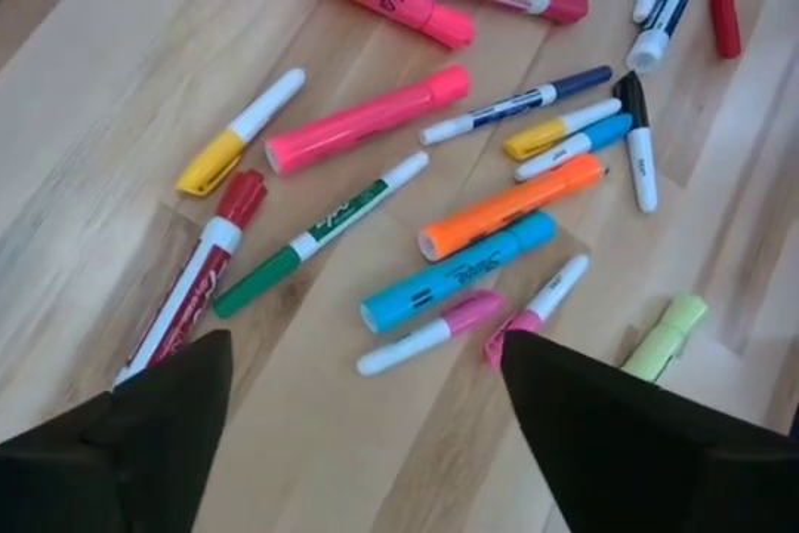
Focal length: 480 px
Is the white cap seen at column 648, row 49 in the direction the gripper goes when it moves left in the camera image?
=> no
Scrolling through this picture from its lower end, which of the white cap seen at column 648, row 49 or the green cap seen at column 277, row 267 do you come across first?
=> the green cap
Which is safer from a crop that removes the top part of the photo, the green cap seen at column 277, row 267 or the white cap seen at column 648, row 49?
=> the green cap
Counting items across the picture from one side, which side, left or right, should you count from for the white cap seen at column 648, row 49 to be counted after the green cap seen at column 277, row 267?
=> left
